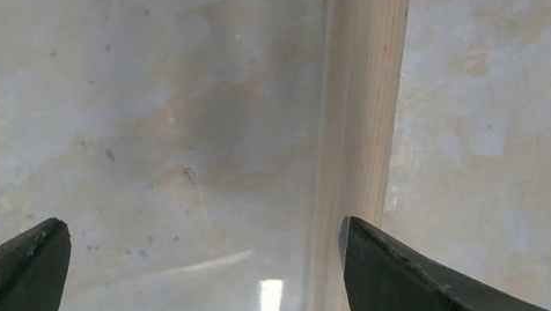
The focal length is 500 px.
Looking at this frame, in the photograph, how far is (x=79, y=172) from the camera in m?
0.180

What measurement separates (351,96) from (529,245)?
0.090m

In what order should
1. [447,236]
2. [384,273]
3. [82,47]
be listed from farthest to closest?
[447,236], [82,47], [384,273]

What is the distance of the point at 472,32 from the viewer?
6.68 inches

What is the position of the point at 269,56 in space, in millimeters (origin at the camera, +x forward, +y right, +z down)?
(169, -3, -33)

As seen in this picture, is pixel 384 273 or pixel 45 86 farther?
pixel 45 86

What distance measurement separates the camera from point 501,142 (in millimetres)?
183

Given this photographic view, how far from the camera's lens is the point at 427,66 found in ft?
0.566

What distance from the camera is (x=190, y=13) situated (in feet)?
0.533

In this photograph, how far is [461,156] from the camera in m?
0.184

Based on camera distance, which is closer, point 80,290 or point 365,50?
point 365,50

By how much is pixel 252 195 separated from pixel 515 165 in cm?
9.3

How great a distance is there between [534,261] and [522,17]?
9.2 centimetres

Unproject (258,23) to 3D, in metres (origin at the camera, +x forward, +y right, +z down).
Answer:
(0.165, -0.006, -0.043)

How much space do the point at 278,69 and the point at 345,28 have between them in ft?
0.083

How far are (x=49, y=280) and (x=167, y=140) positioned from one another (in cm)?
6.8

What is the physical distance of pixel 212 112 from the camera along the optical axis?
0.572 feet

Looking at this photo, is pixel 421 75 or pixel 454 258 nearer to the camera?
pixel 421 75

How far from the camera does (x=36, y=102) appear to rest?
17.0 cm

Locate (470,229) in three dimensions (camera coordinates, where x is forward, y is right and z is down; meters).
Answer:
(0.194, 0.071, 0.027)

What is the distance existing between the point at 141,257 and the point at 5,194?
5.8 cm

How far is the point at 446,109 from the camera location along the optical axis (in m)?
0.178

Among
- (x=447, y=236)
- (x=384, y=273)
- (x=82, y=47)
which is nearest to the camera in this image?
(x=384, y=273)
